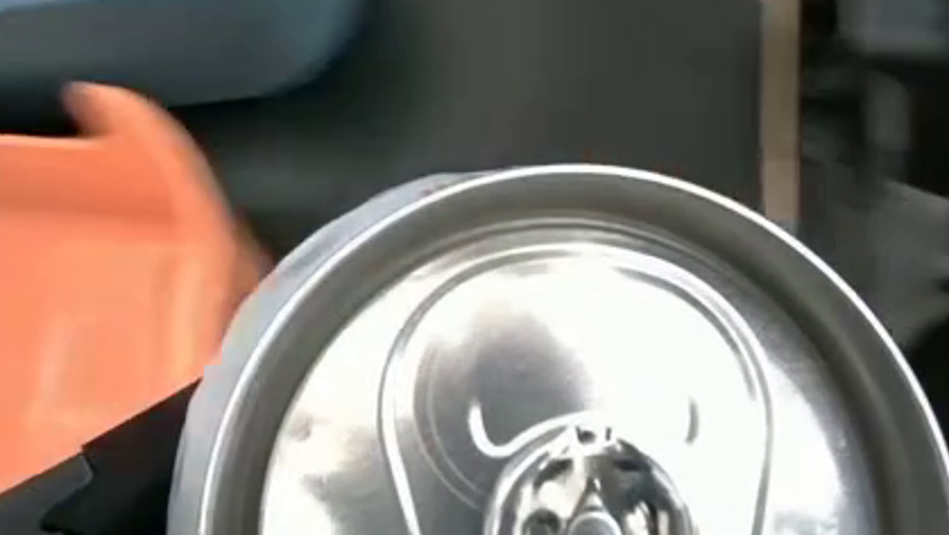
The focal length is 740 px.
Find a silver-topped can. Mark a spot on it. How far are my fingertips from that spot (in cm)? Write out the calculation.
Where the fingertips would meet: at (478, 400), depth ~ 11.0 cm
Silver-topped can: at (567, 454), depth ~ 6.3 cm
Ahead = object depth - fingertip depth = 6.3 - 11.0 = -4.7 cm
Right of the fingertips ~ 0.3 cm
Down from the fingertips ~ -0.3 cm
Distance = sqrt(ahead**2 + right**2 + down**2) = sqrt((-4.7)**2 + 0.3**2 + (-0.3)**2) = 4.7 cm
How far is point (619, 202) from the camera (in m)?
0.071
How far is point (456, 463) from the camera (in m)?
0.063
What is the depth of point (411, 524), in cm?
6.1
